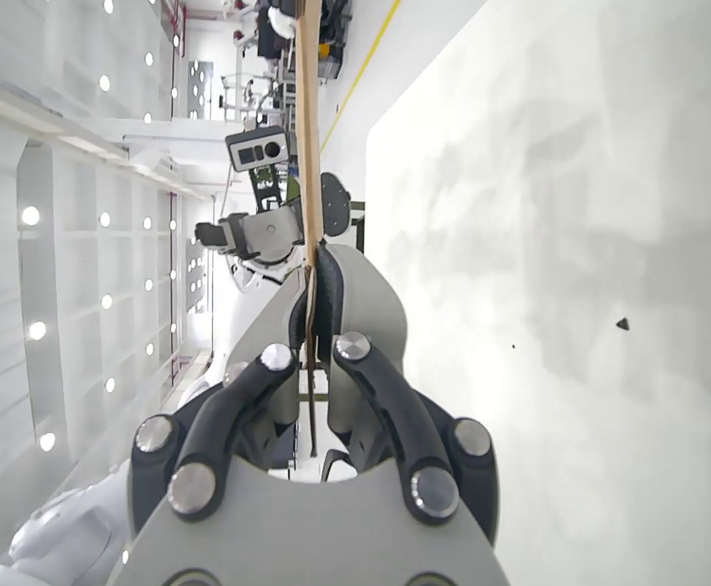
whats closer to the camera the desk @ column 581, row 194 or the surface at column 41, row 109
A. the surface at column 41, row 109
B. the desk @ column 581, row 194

B.

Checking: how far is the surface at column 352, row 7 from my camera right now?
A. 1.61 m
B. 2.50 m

B.

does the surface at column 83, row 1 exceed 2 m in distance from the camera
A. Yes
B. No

A.

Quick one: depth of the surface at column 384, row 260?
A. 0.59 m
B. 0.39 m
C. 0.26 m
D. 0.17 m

A.

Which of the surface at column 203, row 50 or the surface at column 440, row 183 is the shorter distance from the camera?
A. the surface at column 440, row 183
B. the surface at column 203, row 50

A.

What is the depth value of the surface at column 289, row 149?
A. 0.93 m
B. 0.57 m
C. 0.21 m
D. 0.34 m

D.

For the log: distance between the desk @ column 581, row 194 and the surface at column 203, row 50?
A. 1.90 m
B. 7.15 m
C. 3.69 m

B.

